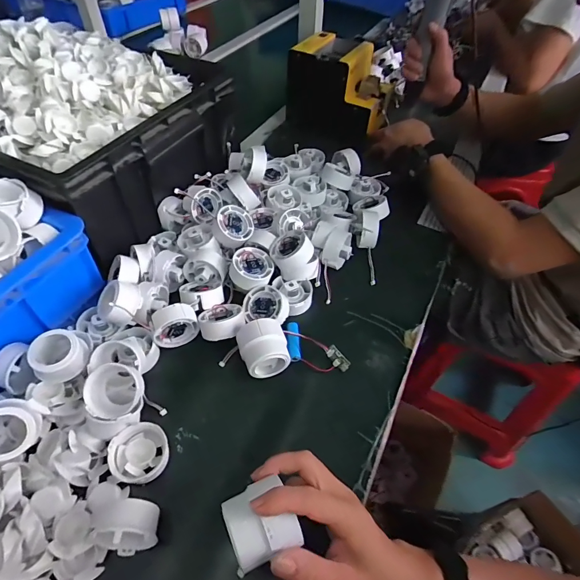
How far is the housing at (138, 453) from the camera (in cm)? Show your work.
Opposite edges: (107, 451), (169, 451)
Real size ≈ 6.2 cm
Size in the image = 169 − 107 = 62 px
Focal length ≈ 370 px
Distance from the camera = focal length × real size / size in the image = 370 × 6.2 / 62 = 37.0 cm
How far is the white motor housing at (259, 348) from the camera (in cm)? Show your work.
Opposite edges: (255, 320), (271, 377)
Real size ≈ 6.9 cm
Size in the image = √((271 − 255)² + (377 − 320)²) = 59 px
Distance from the camera = focal length × real size / size in the image = 370 × 6.9 / 59 = 43.3 cm
